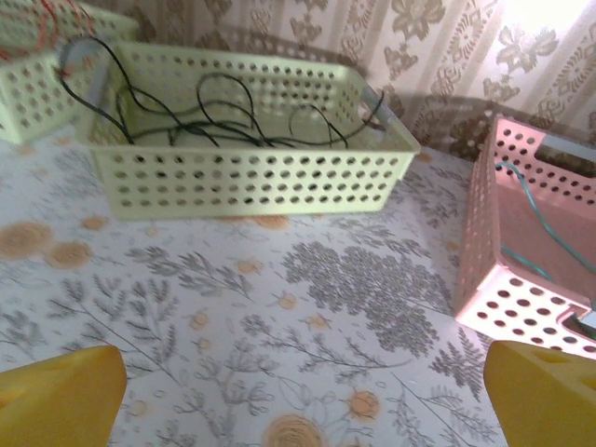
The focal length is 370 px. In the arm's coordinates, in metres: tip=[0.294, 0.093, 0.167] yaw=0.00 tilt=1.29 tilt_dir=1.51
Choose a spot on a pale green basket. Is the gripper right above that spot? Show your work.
Pale green basket: pixel (154, 181)
Going straight down, the gripper lands: below the picture
Offset right in the picture ~ -0.100 m
Offset up in the picture ~ 0.198 m
Picture right, in the arm's axes = (cos(yaw), sin(yaw)) = (cos(0.00), sin(0.00)) = (1.000, 0.000)
Picture up, in the arm's axes = (-sin(yaw), cos(yaw)) = (0.000, 1.000)
Move = offset right * picture right + offset up * picture up = -0.100 * (1.000, 0.000) + 0.198 * (0.000, 1.000) = (-0.100, 0.198) m
New position = tip + move = (0.294, 0.093) + (-0.100, 0.198) = (0.194, 0.291) m
Distance to move = sqrt((-0.100)**2 + 0.198**2) = 0.222 m
Lined up (within 0.02 m)? 0.222 >= 0.02, so no
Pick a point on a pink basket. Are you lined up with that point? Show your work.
Pink basket: pixel (504, 300)
Going straight down, the gripper lands: below the picture
Offset right in the picture ~ 0.176 m
Offset up in the picture ~ 0.116 m
Picture right, in the arm's axes = (cos(yaw), sin(yaw)) = (cos(0.00), sin(0.00)) = (1.000, 0.000)
Picture up, in the arm's axes = (-sin(yaw), cos(yaw)) = (0.000, 1.000)
Move = offset right * picture right + offset up * picture up = 0.176 * (1.000, 0.000) + 0.116 * (0.000, 1.000) = (0.176, 0.116) m
New position = tip + move = (0.294, 0.093) + (0.176, 0.116) = (0.470, 0.209) m
Distance to move = sqrt(0.176**2 + 0.116**2) = 0.211 m
Lined up (within 0.02 m)? 0.211 >= 0.02, so no
